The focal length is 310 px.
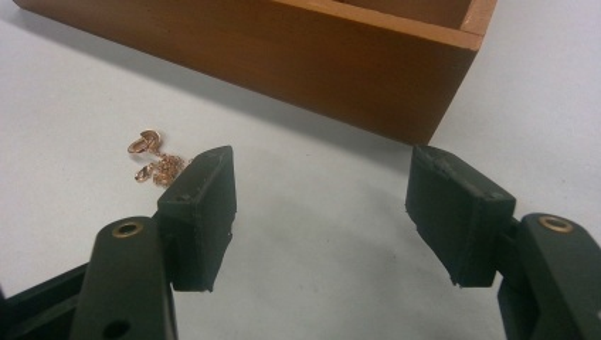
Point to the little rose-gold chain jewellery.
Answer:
[167,169]

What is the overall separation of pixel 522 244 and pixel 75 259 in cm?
14.0

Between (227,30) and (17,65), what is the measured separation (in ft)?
0.45

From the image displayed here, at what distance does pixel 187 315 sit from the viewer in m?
0.10

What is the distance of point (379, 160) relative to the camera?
126 millimetres

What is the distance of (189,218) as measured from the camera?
6.7 cm

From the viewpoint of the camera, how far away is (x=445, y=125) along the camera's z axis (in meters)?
0.13

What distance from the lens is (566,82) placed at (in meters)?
0.14

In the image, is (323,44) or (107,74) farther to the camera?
(107,74)

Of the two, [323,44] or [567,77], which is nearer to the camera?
[323,44]

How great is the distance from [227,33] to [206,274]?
0.09 metres

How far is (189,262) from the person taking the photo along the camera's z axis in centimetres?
6.9

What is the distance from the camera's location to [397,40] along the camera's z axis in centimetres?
8.9

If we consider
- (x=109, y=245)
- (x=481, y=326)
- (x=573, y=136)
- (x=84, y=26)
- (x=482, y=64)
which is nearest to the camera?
(x=109, y=245)

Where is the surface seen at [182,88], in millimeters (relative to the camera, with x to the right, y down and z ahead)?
(-58, -40, 152)

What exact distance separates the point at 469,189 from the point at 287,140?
79 millimetres

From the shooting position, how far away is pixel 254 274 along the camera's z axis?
0.352ft

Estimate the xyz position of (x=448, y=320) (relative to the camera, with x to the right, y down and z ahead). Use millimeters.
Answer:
(47, 48, 97)
